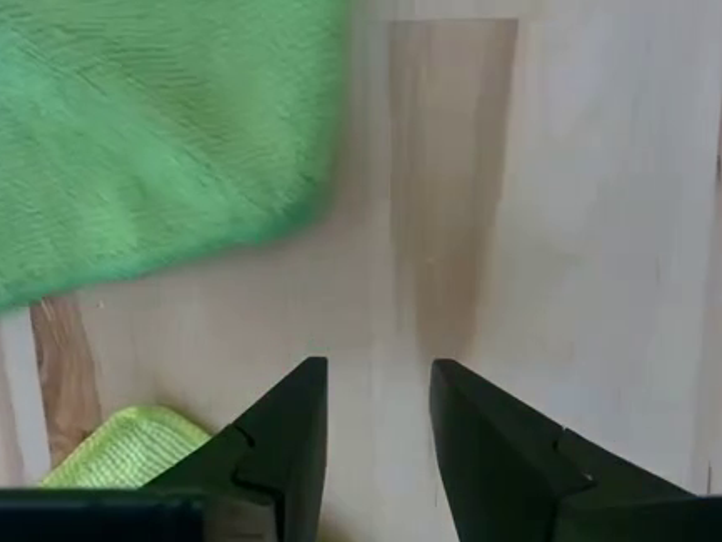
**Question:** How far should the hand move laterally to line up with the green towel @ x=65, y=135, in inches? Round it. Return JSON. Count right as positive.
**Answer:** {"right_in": -3}

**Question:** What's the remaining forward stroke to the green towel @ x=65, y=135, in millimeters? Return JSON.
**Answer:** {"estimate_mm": 37}

